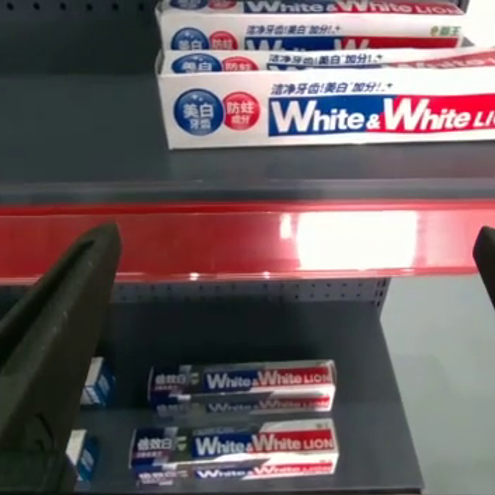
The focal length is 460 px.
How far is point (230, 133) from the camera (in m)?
0.26
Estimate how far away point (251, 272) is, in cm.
24.1
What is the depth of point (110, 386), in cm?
61.1
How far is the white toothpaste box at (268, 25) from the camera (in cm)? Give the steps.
True size ≈ 20.8 cm
Edge pixels: (160, 25), (462, 25)
Size in pixels = 462 − 160 = 302 px
Depth = focal length × true size / size in pixels = 460 × 20.8 / 302 = 31.7 cm
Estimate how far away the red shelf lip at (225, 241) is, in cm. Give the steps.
True size ≈ 4.0 cm
Edge pixels: (225, 204), (226, 279)
Size in pixels = √((226 − 225)² + (279 − 204)²) = 75 px
Depth = focal length × true size / size in pixels = 460 × 4.0 / 75 = 24.5 cm
